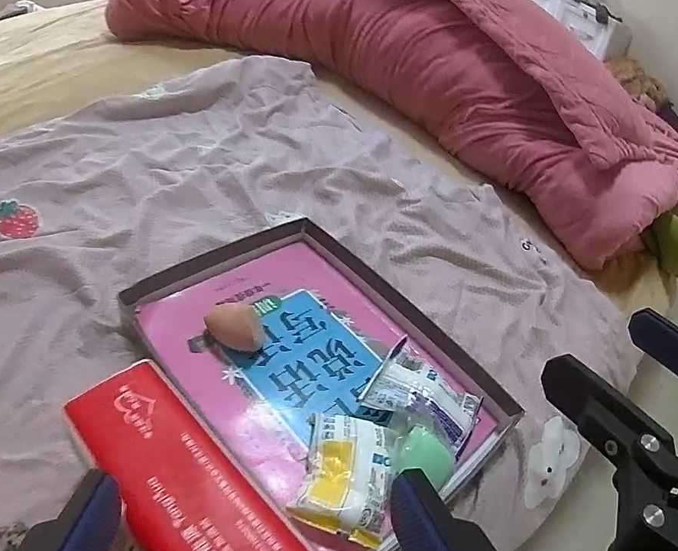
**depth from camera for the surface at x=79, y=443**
Maybe 0.228 meters.

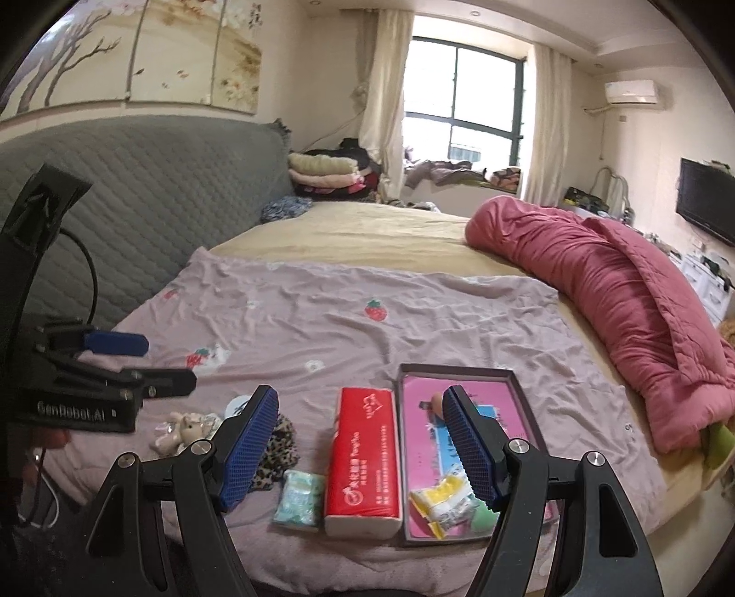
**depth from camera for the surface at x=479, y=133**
Maybe 2.940 meters.

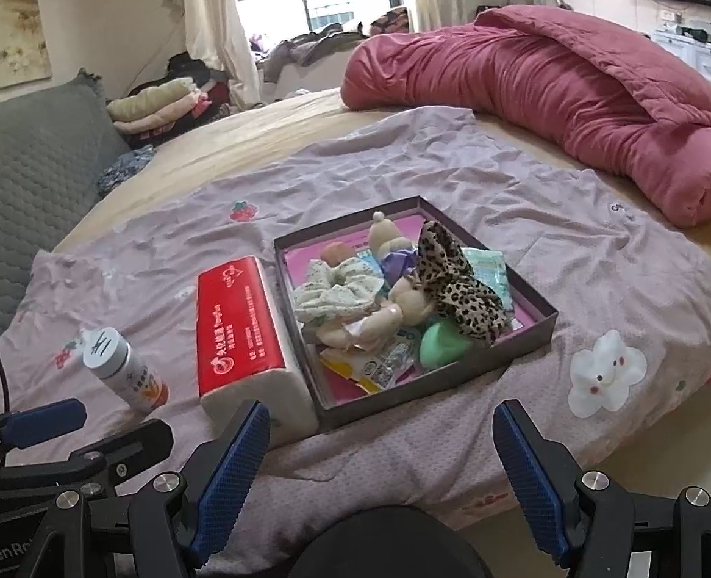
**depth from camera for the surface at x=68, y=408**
Maybe 0.164 meters.

